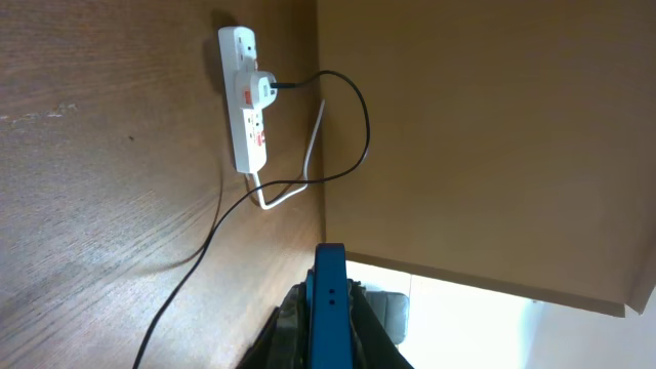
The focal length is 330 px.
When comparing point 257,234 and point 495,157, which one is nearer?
point 257,234

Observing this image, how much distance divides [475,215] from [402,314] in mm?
2091

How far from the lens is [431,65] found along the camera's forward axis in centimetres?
73.6

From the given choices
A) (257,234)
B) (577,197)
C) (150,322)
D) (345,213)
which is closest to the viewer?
(150,322)

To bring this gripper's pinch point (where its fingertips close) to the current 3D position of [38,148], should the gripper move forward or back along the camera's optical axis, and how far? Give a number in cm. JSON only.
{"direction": "forward", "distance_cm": 15.4}

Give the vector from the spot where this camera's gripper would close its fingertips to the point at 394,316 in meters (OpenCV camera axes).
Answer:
(0.526, 1.017, 2.564)

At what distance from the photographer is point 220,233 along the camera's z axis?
19.25 inches

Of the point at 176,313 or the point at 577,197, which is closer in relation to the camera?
the point at 176,313

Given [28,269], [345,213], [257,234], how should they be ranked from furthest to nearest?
[345,213] → [257,234] → [28,269]

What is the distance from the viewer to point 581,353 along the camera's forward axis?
8.370 ft

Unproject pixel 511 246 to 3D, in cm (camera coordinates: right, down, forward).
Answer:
(45.7, 15.3, 82.4)

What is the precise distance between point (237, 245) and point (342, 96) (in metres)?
0.474

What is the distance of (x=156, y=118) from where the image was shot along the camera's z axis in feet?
1.165

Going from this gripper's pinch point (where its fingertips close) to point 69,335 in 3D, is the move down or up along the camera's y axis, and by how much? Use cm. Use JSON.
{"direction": "down", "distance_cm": 9.6}

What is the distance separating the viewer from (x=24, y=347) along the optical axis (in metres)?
0.252

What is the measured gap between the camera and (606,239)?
739 mm

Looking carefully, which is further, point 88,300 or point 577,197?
point 577,197

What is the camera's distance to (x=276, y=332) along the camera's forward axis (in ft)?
0.220

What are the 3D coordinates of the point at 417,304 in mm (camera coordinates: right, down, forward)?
(781, 1051, 2909)

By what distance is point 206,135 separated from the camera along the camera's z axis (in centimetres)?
43.8

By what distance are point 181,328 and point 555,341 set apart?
3.129m

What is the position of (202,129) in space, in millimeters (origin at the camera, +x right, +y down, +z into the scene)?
(-163, -71, 428)

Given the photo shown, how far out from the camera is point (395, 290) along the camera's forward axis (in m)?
2.813

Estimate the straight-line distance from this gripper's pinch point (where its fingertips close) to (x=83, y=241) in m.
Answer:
0.289

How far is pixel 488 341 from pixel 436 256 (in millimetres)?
2487

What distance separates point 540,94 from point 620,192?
0.884 ft

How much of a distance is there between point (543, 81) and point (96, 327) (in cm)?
82.5
